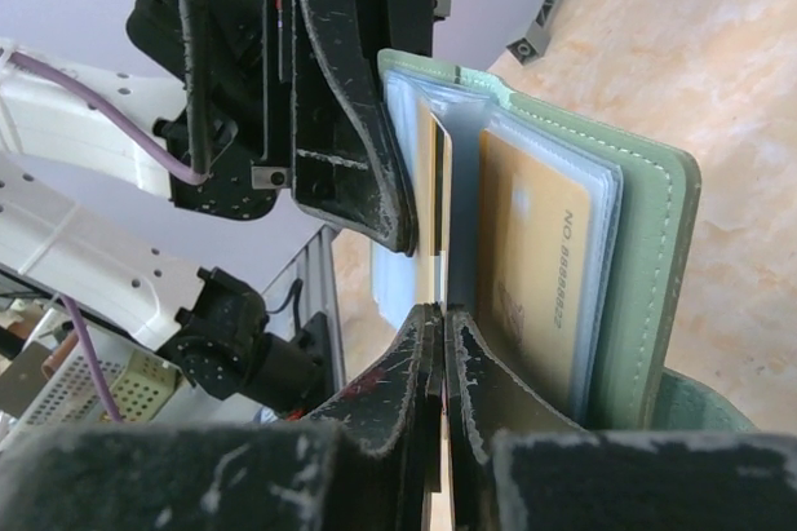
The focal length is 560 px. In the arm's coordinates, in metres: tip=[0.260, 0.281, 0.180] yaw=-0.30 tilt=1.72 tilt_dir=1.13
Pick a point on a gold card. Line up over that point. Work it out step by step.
Gold card: pixel (536, 203)
Going straight down, the gripper lands at: (724, 530)
Error right in the image ~ 0.043 m (as if seen from straight overhead; perspective puts the point's pixel left of the landing spot)
Error up in the image ~ -0.008 m (as if seen from straight overhead; perspective puts the point's pixel above the landing spot)
Image right, in the arm's axes = (cos(yaw), sin(yaw)) = (cos(-0.30), sin(-0.30)) = (0.955, -0.296)
Image up, in the arm's axes = (-sin(yaw), cos(yaw)) = (0.296, 0.955)
Move = error right * image right + error up * image up = 0.043 * (0.955, -0.296) + (-0.008) * (0.296, 0.955) = (0.039, -0.020) m
New position = tip + move = (0.260, 0.281) + (0.039, -0.020) = (0.299, 0.261) m
Length of the move = sqrt(0.039**2 + (-0.020)**2) = 0.044 m
Lined up to begin with (within 0.02 m)? 0.044 >= 0.02, so no
